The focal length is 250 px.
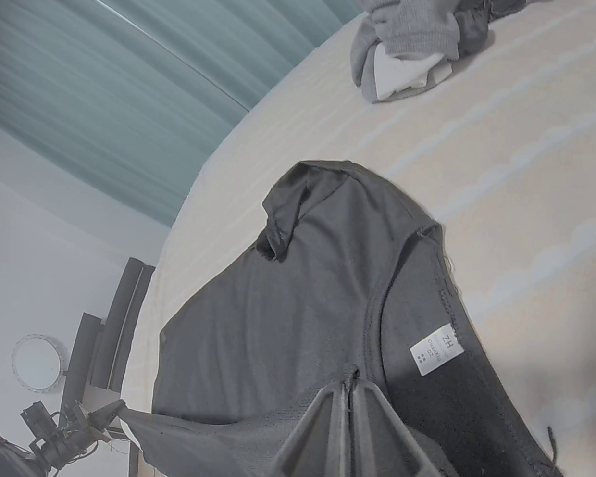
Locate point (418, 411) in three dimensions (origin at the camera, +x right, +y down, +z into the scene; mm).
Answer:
(67, 100, 113)

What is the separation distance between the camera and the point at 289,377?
204 millimetres

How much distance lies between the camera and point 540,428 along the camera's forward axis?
6.3 cm

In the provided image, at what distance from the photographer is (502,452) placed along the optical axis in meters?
0.07

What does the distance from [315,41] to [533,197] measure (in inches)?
60.59

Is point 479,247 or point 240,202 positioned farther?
point 240,202

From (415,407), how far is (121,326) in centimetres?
250.4

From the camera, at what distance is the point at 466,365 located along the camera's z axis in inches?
4.22

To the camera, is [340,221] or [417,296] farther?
[340,221]

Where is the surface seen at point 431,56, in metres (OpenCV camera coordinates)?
(0.135, -0.202, 0.211)

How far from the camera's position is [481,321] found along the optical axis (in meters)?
0.11

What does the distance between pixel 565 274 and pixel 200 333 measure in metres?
0.45

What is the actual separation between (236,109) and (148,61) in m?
0.68

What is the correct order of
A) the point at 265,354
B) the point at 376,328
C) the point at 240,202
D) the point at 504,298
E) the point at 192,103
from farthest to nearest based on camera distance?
1. the point at 192,103
2. the point at 240,202
3. the point at 265,354
4. the point at 376,328
5. the point at 504,298

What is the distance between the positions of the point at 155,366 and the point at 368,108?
0.70 meters

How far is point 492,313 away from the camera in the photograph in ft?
0.36

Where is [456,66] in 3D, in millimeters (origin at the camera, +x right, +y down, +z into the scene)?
(181, -215, 229)

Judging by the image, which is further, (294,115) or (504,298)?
(294,115)

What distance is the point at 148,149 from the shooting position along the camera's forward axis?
6.122 ft

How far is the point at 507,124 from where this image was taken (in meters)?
0.15

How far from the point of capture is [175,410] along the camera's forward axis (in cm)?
34.1

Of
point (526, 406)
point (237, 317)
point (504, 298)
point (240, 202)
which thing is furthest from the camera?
point (240, 202)

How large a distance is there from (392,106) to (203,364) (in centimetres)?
44.0
